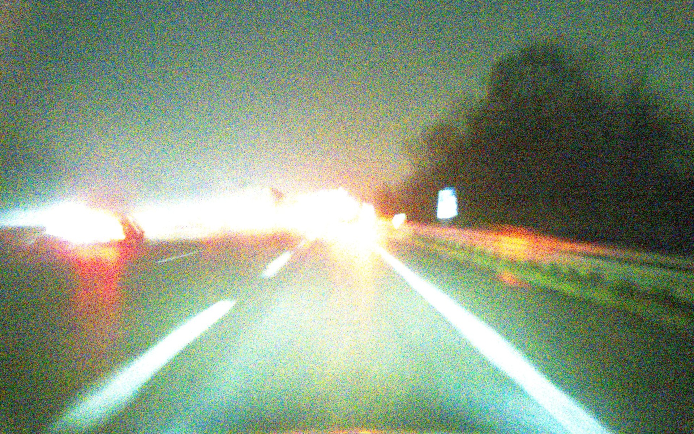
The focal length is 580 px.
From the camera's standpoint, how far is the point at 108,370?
5794 millimetres

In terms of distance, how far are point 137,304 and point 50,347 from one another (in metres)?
3.11

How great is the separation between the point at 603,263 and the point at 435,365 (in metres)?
7.60

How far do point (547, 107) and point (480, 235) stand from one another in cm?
1102

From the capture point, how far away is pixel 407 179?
37877 mm

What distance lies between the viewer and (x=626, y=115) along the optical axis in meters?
23.2

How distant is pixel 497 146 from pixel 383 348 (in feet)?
104

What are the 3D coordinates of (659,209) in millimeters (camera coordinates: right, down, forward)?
(12123, -143, 23069)

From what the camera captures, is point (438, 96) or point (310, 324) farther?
point (438, 96)

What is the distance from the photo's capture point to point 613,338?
7.56 m

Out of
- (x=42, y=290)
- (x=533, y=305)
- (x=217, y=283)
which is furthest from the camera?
(x=217, y=283)

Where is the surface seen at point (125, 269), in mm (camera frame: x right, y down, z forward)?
(-6366, 1497, 16380)

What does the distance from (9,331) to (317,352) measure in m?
4.14

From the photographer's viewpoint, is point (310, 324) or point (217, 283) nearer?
point (310, 324)

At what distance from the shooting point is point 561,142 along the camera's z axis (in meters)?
26.7

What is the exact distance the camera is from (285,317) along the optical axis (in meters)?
8.84

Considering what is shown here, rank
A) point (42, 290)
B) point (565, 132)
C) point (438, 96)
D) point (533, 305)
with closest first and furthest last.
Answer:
1. point (533, 305)
2. point (42, 290)
3. point (565, 132)
4. point (438, 96)

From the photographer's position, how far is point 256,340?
7.11 metres

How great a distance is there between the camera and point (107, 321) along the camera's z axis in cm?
829

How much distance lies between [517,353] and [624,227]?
20392 millimetres

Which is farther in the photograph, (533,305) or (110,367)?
(533,305)

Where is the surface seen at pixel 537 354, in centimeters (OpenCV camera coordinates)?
(208, 152, 658)

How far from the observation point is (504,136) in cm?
3700
